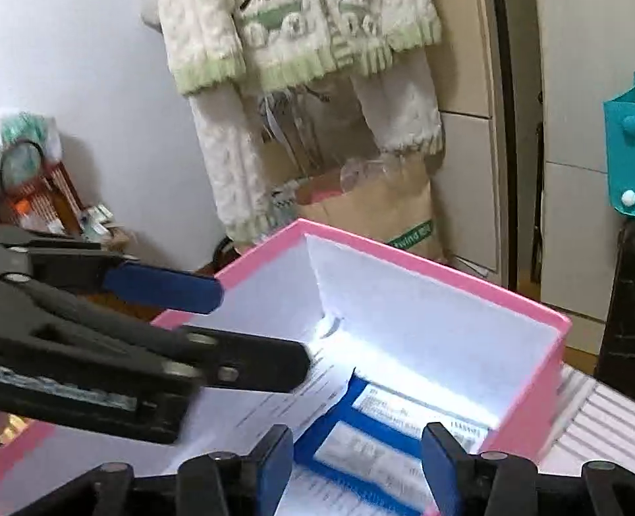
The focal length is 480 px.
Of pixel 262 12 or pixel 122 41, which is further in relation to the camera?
pixel 122 41

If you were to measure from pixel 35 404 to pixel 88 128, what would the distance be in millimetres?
1369

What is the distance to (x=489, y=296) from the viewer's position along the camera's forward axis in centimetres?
25.3

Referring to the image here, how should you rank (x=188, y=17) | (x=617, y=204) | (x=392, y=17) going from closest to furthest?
1. (x=617, y=204)
2. (x=188, y=17)
3. (x=392, y=17)

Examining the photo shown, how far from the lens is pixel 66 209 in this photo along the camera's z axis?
1069 millimetres

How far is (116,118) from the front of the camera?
4.285ft

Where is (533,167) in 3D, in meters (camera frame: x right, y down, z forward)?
(0.500, -0.226, 1.068)

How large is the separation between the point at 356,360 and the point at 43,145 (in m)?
1.102

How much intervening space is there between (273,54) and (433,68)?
0.459 meters

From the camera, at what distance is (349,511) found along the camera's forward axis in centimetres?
26.9

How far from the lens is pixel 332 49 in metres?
0.872

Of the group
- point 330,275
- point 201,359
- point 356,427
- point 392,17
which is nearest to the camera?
point 201,359

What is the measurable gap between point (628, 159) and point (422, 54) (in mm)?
586

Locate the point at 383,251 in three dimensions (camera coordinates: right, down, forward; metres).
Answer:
(0.040, -0.004, 0.303)

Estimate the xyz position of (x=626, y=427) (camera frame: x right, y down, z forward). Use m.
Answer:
(0.208, 0.108, 0.268)

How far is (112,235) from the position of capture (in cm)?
106.0

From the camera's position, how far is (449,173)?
1254 millimetres

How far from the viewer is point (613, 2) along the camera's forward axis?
2.125 feet

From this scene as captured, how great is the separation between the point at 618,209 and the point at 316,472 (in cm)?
65.7

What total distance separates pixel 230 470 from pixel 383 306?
0.805 ft

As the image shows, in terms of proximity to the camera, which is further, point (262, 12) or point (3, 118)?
point (3, 118)

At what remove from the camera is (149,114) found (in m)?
1.367
